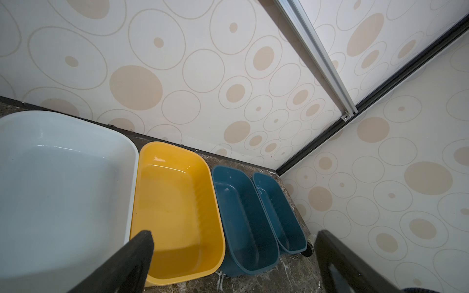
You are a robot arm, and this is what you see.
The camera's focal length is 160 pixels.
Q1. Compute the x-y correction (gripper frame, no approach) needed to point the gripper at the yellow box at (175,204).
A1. 12.7 cm to the left, 18.1 cm down

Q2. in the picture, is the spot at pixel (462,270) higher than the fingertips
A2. no

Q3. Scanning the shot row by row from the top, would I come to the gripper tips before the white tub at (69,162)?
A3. no

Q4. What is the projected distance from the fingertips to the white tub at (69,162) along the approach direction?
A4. about 17.4 cm

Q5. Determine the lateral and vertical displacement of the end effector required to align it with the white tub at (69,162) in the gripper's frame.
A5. 27.8 cm to the left, 5.9 cm down

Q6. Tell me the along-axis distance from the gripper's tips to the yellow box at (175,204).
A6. about 20.6 cm

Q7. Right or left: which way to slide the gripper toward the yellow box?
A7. left

